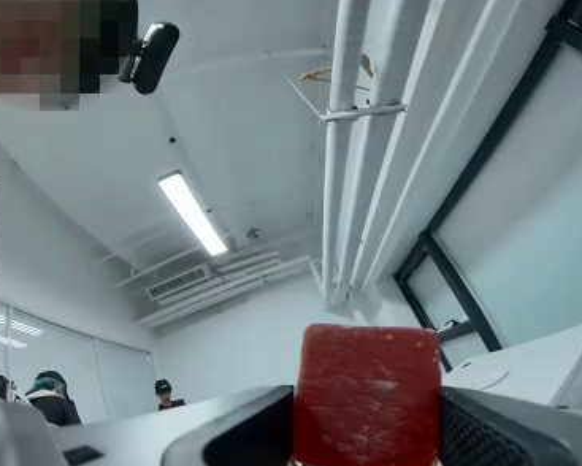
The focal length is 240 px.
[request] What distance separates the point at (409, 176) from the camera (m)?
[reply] 1.411 meters
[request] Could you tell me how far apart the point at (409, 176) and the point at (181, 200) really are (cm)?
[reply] 181.1 centimeters
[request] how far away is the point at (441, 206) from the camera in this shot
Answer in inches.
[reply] 60.4 inches
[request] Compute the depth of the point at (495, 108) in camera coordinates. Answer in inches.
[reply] 33.6 inches
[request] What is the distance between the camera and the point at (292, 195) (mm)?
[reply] 3174 millimeters
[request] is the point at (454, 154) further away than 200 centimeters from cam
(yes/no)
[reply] no
